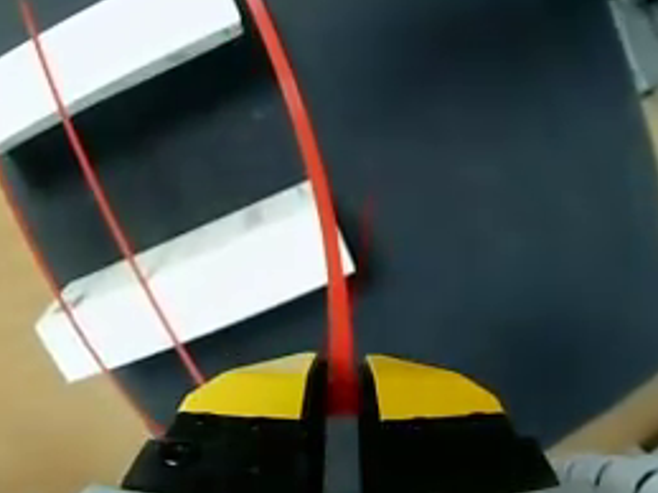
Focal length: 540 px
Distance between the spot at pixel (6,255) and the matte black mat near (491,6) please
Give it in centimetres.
Roughly 132.1 cm in a straight line.

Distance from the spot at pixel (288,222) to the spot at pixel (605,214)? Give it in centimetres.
~39.9 cm

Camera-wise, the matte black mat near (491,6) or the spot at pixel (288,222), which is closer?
The spot at pixel (288,222), by the look of it.

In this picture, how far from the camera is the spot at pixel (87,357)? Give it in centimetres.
43.7 cm.

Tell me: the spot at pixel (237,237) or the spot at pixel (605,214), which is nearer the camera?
The spot at pixel (237,237) is nearer.

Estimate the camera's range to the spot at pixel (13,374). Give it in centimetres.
137.6 cm from the camera.

